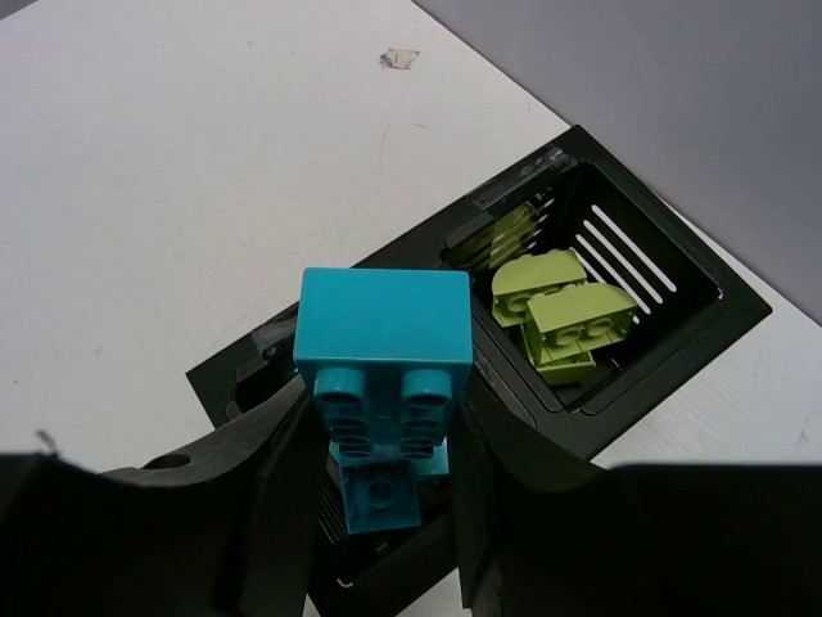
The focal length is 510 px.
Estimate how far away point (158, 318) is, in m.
0.33
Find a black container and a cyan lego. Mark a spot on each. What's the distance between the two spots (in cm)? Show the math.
Black container: pixel (655, 379), depth: about 17.3 cm
Cyan lego: pixel (383, 336), depth: about 9.4 cm
Difference across the image: about 9.1 cm
Depth difference = 17.3 - 9.4 = 7.9 cm
Distance = sqrt(difference across the image^2 + depth difference^2) = sqrt(9.1^2 + 7.9^2) = 12.1 cm
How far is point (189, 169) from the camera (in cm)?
36.8
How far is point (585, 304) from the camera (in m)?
0.24
